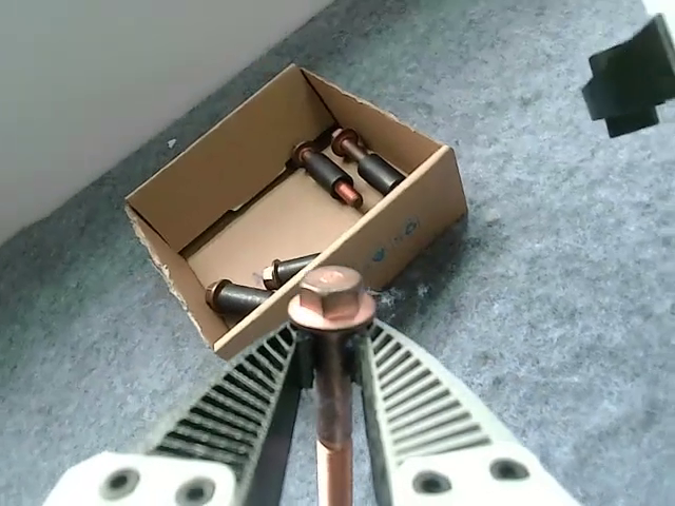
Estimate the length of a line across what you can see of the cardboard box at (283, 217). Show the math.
True size ≈ 15.5 cm
Endpoints: (180, 301), (401, 123)
Apparent size = √((401 - 180)² + (301 - 123)²) = 284 px
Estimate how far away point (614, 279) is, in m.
0.222
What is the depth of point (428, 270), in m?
0.260
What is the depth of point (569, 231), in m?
0.243
